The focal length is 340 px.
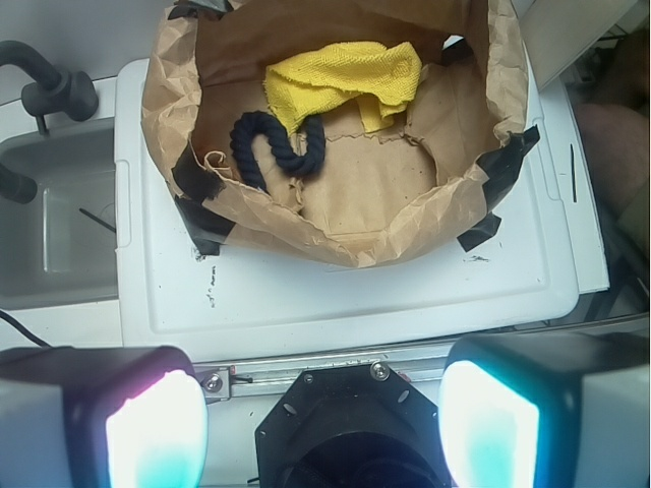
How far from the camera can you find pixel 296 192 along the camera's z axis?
0.29 meters

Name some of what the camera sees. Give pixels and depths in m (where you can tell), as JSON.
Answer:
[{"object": "rope", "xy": [274, 144]}, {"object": "white tray", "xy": [336, 300]}, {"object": "paper bin", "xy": [347, 230], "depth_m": 0.286}, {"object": "black base mount", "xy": [351, 427]}, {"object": "black tap", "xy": [55, 97]}]

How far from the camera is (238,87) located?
32.1 cm

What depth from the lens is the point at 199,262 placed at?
0.30 metres

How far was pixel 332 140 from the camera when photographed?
0.30 metres

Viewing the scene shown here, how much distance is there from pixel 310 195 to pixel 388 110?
9.7cm

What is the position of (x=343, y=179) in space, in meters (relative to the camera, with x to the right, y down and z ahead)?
(0.029, -0.061, 0.293)

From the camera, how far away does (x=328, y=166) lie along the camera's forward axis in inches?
11.60

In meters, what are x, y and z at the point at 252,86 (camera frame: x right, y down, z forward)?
(-0.055, -0.157, 0.321)

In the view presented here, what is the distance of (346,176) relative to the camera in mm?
293

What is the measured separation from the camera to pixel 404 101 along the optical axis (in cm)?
27.4

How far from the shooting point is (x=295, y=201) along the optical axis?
0.946ft
